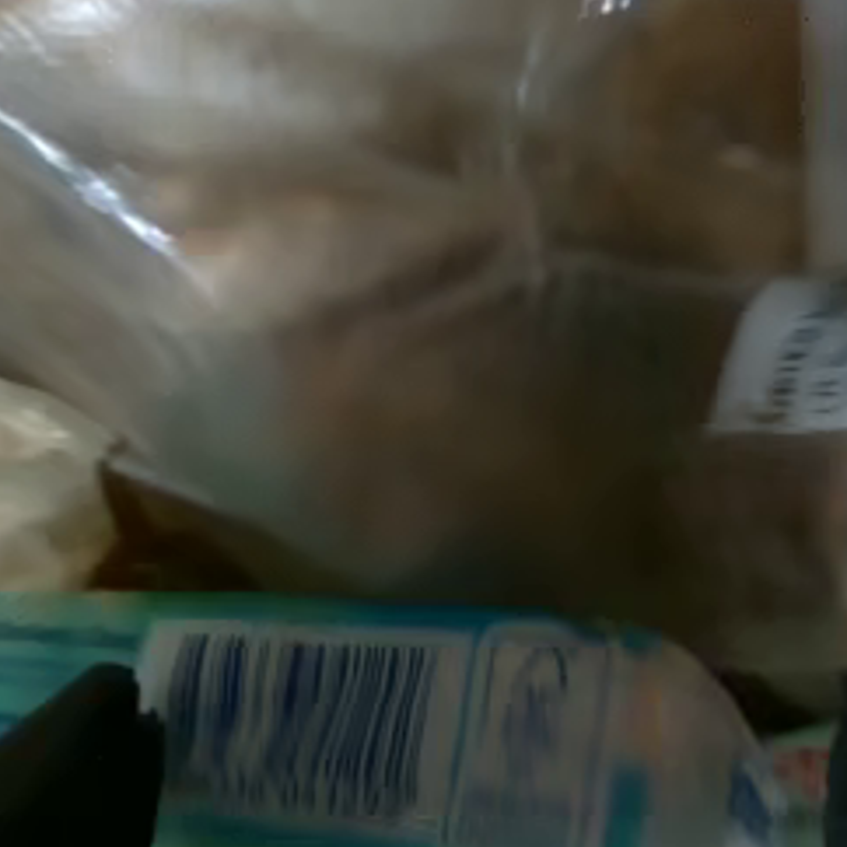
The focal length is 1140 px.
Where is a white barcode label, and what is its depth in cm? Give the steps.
Pixel: (309, 712)
Endpoints: (288, 819), (308, 631)
Size in the image = sqrt((308 - 288)^2 + (819 - 631)^2) = 189 px
Actual size: about 1.4 cm
Depth = focal length * actual size / size in the image = 1140 * 1.4 / 189 = 8.4 cm
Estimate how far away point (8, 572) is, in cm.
11.3
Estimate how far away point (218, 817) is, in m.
0.089
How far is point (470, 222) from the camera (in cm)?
8.2
